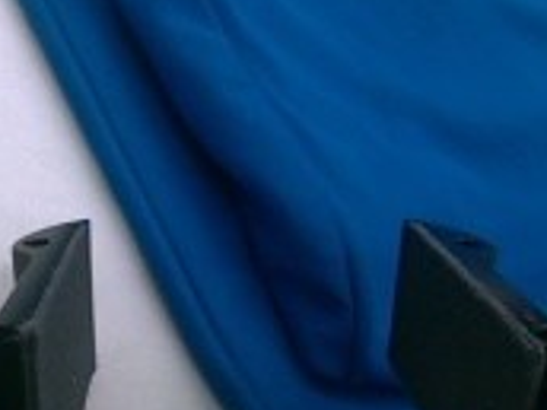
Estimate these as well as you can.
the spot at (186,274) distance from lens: 12 cm.
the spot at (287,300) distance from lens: 11 cm.
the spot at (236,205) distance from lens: 12 cm.
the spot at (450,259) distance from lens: 9 cm.
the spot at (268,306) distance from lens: 11 cm.
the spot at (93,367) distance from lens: 11 cm.
